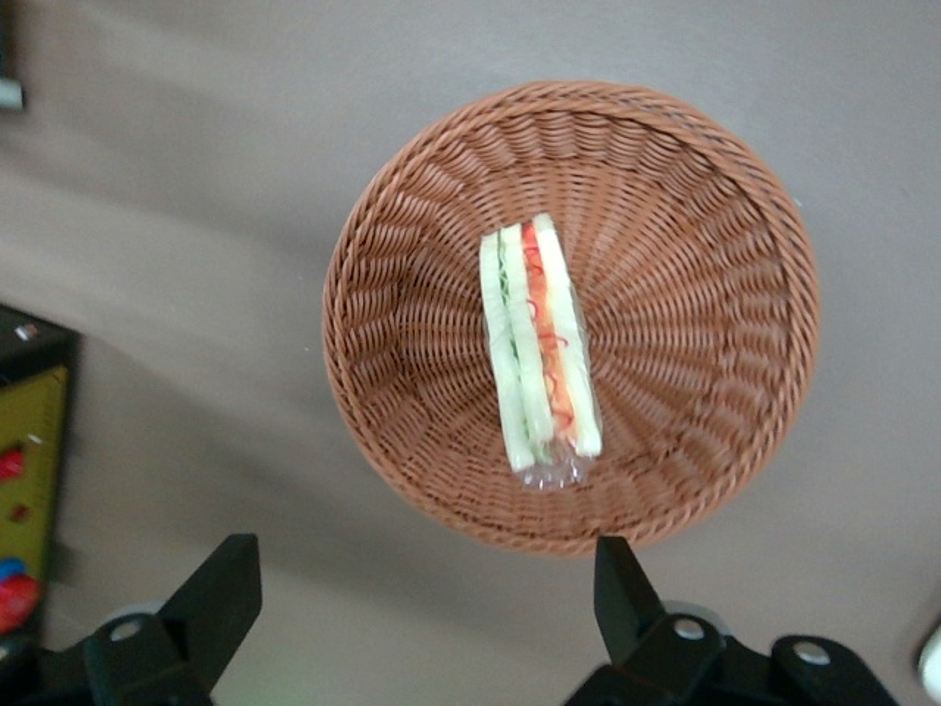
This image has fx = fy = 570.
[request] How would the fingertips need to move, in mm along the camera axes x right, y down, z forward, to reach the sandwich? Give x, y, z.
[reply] (46, -58, 137)
